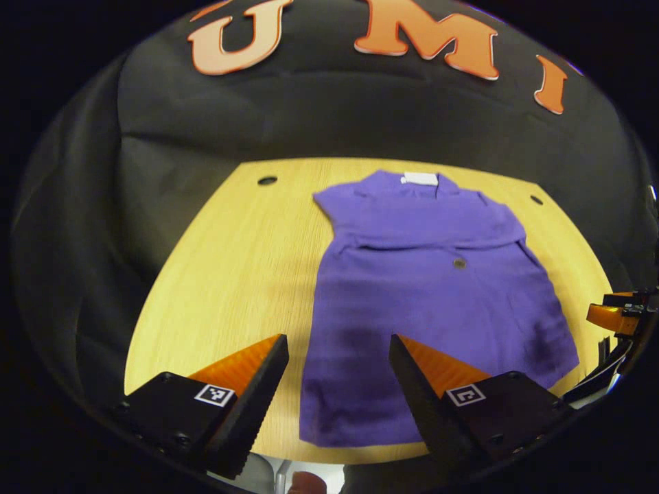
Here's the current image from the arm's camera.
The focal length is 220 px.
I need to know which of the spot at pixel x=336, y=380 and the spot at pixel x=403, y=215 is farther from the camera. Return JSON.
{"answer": "spot at pixel x=403, y=215"}
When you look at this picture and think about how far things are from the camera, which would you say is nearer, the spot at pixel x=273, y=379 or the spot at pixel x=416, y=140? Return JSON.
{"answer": "spot at pixel x=273, y=379"}
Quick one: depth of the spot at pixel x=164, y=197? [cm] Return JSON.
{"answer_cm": 67.8}
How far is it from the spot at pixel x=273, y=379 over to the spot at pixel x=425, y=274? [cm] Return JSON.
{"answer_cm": 30.1}
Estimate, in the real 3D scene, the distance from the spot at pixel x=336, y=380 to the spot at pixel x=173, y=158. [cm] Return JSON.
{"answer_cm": 88.9}
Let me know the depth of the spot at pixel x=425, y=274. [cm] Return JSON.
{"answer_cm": 33.1}
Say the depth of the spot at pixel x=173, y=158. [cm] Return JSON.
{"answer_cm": 59.4}
